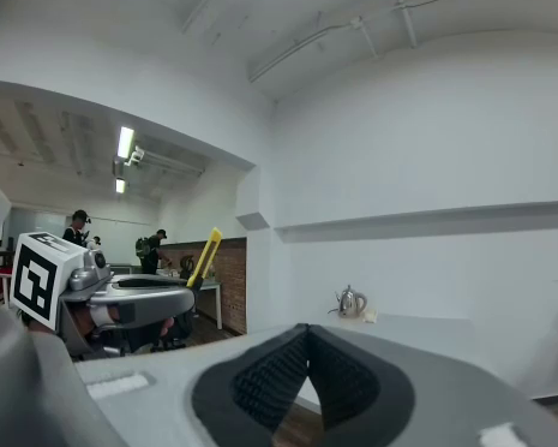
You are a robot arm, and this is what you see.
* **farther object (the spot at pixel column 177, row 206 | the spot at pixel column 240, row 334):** The spot at pixel column 177, row 206
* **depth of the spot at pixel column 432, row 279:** 0.9m
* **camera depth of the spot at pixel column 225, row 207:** 2.5m
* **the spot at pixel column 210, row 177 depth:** 3.1m
